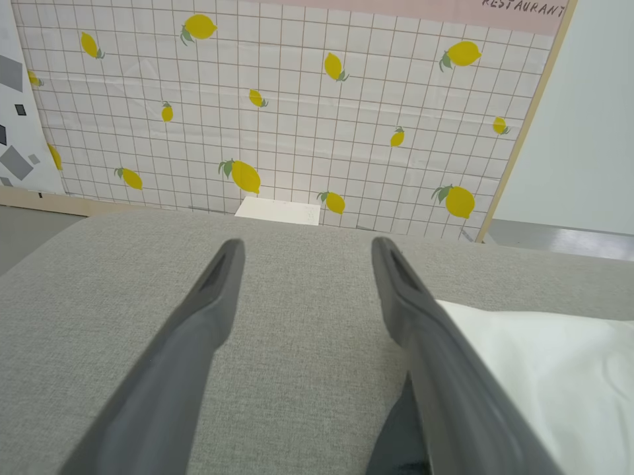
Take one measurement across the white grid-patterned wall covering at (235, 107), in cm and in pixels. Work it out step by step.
Real size ≈ 119.2 cm
Endpoints: (35, 86), (516, 137)
Size in the image = √((516 − 35)² + (137 − 86)²) = 484 px
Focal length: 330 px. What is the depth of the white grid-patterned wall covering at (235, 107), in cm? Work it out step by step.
Depth = focal length × real size / size in the image = 330 × 119.2 / 484 = 81.3 cm
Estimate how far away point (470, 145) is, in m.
0.77
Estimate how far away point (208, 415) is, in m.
0.19
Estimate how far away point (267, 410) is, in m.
0.20
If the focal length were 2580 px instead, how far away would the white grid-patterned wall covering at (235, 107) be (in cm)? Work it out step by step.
Depth = focal length × real size / size in the image = 2580 × 119.2 / 484 = 635.4 cm
